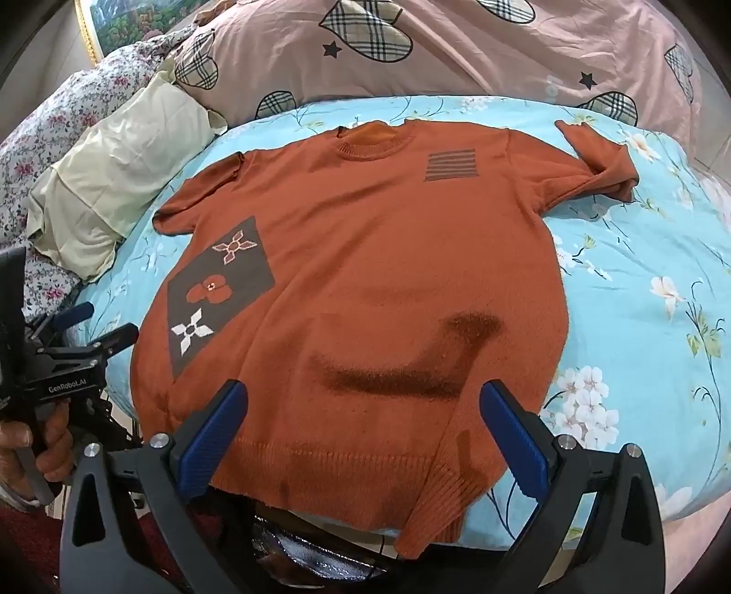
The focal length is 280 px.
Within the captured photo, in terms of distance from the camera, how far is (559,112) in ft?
1.208

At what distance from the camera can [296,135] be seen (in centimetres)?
50.4

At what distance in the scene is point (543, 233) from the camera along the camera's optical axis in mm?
231

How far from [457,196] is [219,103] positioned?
0.738m

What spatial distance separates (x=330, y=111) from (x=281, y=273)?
0.453 m

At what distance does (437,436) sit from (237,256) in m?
0.302

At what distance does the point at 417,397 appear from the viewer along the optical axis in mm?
179

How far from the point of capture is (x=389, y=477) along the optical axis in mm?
151

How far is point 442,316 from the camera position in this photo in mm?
204

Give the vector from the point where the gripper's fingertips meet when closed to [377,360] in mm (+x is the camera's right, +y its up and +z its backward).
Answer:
(9, -6, -71)

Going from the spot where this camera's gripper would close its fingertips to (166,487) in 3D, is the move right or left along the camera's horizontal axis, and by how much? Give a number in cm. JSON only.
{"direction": "left", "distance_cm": 5.0}

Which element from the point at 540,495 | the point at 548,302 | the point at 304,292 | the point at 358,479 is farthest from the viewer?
the point at 304,292

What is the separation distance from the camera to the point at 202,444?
7.0 cm

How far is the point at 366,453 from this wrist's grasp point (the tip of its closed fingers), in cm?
7.0

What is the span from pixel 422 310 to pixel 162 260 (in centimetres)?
42.1

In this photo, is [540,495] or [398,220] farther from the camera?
[398,220]

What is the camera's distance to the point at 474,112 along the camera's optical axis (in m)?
0.426

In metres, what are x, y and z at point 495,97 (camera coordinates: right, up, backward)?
(0.276, 0.426, -0.422)

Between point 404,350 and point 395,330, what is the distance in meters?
0.019

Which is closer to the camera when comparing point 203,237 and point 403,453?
point 403,453

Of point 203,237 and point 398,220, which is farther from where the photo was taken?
point 203,237

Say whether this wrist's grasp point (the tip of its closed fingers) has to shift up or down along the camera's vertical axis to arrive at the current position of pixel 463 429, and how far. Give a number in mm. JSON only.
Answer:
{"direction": "down", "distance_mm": 36}

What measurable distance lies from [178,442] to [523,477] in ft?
0.358

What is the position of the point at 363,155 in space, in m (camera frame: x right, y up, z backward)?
(0.001, 0.236, -0.411)

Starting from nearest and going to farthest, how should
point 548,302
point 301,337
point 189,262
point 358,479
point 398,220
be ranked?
1. point 358,479
2. point 548,302
3. point 301,337
4. point 398,220
5. point 189,262

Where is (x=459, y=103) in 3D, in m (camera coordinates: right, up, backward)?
(0.195, 0.402, -0.443)

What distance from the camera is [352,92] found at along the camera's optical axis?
0.516 metres
